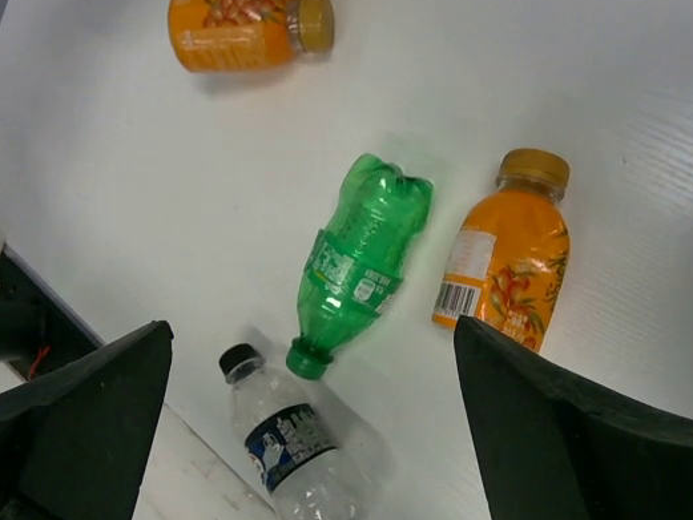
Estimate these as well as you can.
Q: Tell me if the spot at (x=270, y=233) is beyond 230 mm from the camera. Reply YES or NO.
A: YES
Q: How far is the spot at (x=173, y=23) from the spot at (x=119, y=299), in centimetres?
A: 26.3 cm
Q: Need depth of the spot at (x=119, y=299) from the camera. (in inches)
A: 19.8 in
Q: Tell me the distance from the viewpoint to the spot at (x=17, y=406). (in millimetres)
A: 84 mm
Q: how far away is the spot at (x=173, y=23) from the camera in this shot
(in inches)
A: 15.0 in
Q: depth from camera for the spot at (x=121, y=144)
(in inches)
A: 20.0 in
